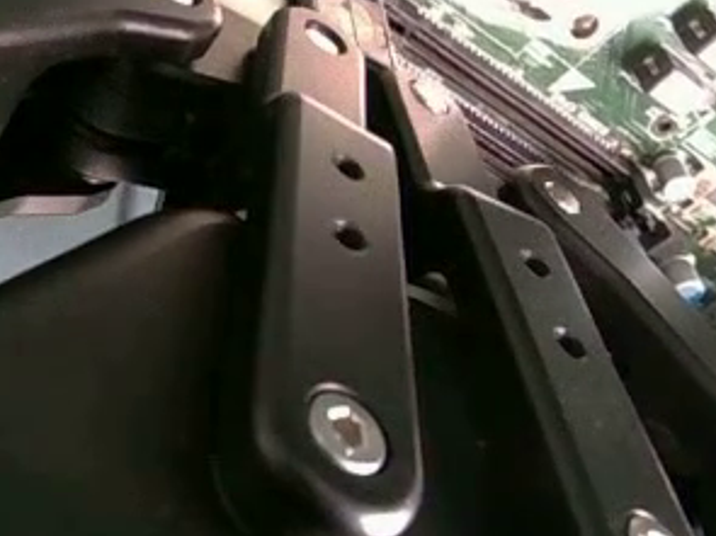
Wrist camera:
From where the camera stands, is pixel column 549, row 200 or pixel column 316, row 163 closer? Reply in plain English. Pixel column 316, row 163, by the look of it.
How far away does pixel column 479, row 365 sit from the point where this was shot? Roughly is fine. Reply in plain English. Estimated at 99 millimeters.
Is the gap between the camera and pixel column 510, row 369 smaller than 200 millimeters? Reply YES or NO. YES
what depth is pixel column 302, row 248 at
Roughly is fine. Reply in plain English. It's about 86 millimeters away.
does pixel column 675, row 3 exceed 400 millimeters in distance from the camera
Reply YES or NO. NO
